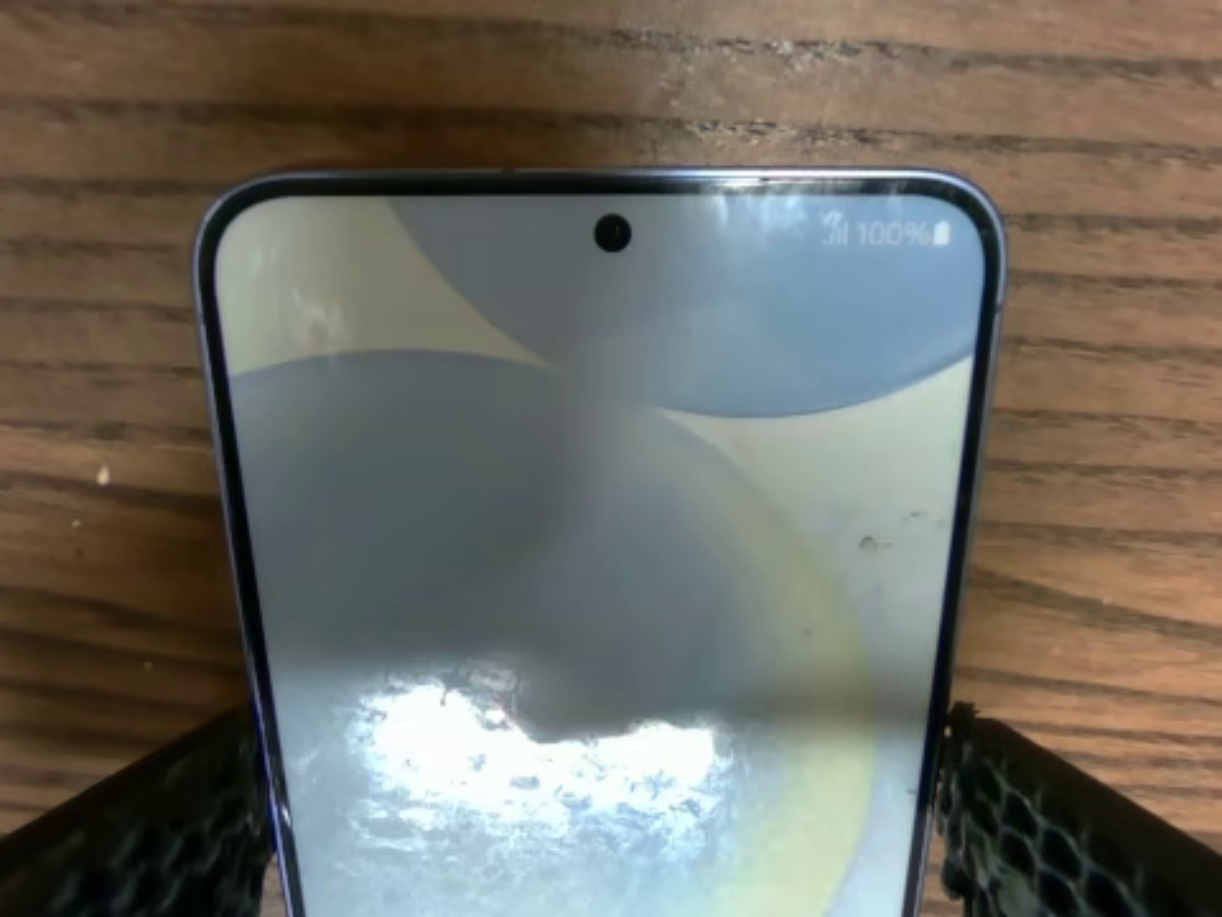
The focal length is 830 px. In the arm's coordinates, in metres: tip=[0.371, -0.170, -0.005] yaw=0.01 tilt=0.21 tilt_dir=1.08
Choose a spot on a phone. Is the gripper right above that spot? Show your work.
Phone: pixel (599, 390)
Going straight down, the gripper lands at: (606, 747)
Error right in the image ≈ -0.001 m
Error up in the image ≈ 0.043 m
Image right, in the arm's axes = (cos(yaw), sin(yaw)) = (cos(0.01), sin(0.01)) = (1.000, 0.010)
Image up, in the arm's axes = (-sin(yaw), cos(yaw)) = (-0.010, 1.000)
Move = error right × image right + error up × image up = -0.001 × (1.000, 0.010) + 0.043 × (-0.010, 1.000) = (-0.001, 0.043) m
Goal = tip + move = (0.371, -0.170) + (-0.001, 0.043) = (0.370, -0.127) m
Distance to move = √((-0.001)² + 0.043²) = 0.043 m
Lined up (within 0.02 m)? 0.043 ≥ 0.02, so no
